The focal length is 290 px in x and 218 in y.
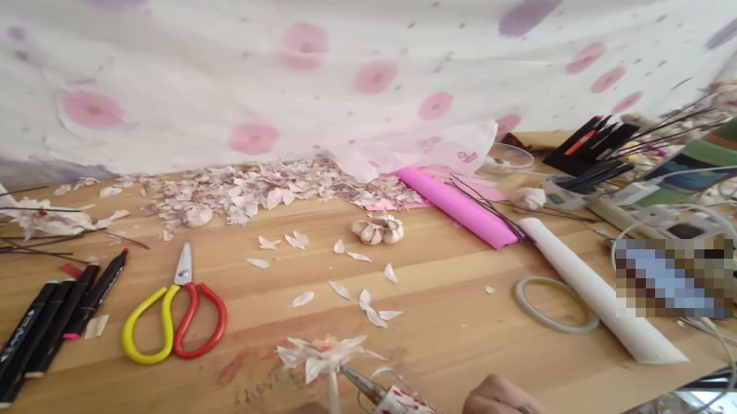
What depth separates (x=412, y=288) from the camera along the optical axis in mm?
413

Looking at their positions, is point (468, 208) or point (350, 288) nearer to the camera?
point (350, 288)

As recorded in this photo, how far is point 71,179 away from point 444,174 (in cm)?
71.4

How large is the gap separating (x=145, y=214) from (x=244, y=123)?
0.861 feet

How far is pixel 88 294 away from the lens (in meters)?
0.27

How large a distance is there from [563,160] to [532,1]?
444 millimetres

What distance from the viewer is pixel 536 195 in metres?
0.61

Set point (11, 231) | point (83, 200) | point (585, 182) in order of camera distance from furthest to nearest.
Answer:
1. point (585, 182)
2. point (83, 200)
3. point (11, 231)

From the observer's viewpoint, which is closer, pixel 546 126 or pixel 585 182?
pixel 585 182

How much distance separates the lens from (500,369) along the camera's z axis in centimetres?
35.8

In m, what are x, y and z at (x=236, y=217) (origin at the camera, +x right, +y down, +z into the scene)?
(-0.209, 0.023, 0.433)

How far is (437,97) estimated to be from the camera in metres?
0.64

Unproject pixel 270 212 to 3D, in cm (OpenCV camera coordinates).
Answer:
(-16.3, 1.3, 46.2)

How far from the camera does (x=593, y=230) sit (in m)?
0.63

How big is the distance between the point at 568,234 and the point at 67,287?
75.6cm

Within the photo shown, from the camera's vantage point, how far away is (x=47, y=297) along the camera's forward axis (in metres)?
0.26

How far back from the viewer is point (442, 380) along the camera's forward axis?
0.33 metres

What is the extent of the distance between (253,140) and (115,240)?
31.7cm

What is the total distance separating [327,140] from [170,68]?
0.32 meters

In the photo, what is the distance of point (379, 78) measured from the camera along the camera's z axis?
53.1 centimetres

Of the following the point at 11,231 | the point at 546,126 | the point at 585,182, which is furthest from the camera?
the point at 546,126

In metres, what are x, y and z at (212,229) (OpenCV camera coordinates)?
(-0.237, 0.045, 0.406)
